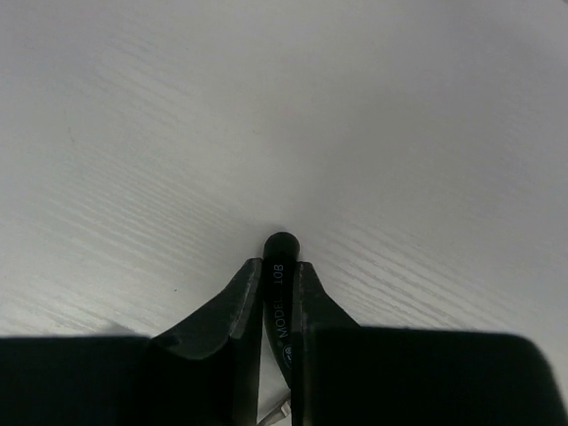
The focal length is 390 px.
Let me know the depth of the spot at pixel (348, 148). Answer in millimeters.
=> 145 millimeters
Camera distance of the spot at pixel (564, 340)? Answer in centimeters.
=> 15.9 centimeters
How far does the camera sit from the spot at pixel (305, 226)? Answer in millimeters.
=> 146 millimeters
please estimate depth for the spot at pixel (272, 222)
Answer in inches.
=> 5.7 inches
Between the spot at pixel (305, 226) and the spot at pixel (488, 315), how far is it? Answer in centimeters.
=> 8.6 centimeters
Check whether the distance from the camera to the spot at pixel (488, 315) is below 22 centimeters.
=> yes
